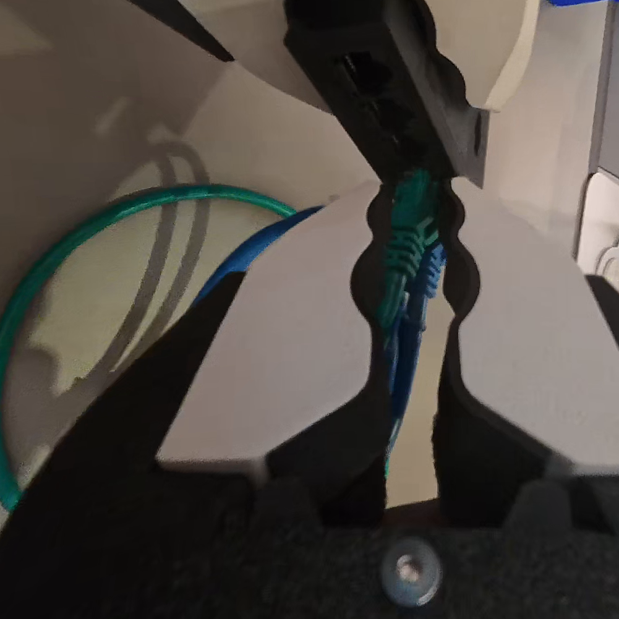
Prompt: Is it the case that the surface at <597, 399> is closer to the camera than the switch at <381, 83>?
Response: yes

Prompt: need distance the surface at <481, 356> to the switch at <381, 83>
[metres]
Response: The distance is about 0.066 metres.

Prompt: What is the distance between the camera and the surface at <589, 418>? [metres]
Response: Maybe 0.065 metres.

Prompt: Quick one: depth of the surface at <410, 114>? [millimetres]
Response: 111 millimetres.

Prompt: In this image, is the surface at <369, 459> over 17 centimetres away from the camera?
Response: no

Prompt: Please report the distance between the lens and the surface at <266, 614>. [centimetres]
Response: Approximately 5.3 centimetres.

